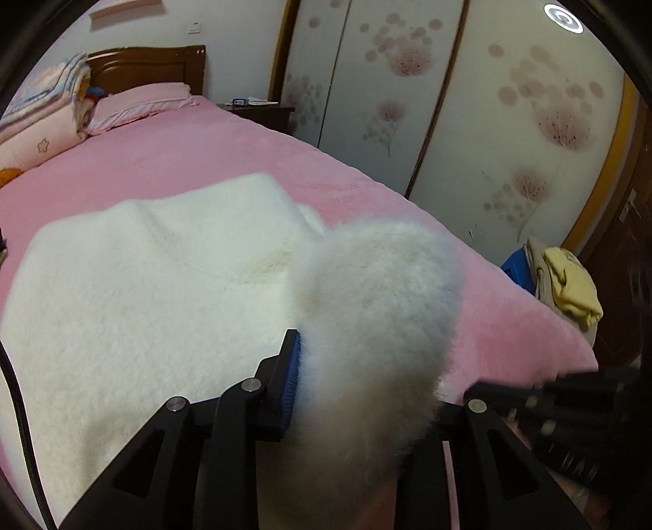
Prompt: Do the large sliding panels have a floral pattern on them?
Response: Yes, they are decorated with flower designs.

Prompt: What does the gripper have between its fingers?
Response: It is holding a bunched-up part of a fluffy white cloth.

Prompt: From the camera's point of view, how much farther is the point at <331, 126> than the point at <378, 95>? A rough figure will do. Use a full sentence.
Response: The extra depth of the point at <331, 126> over the point at <378, 95> is 327 millimeters.

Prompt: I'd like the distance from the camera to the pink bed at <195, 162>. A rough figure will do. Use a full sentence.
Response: By my estimate, the pink bed at <195, 162> is 389 millimeters from the camera.

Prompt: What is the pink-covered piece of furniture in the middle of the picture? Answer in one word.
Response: Bed

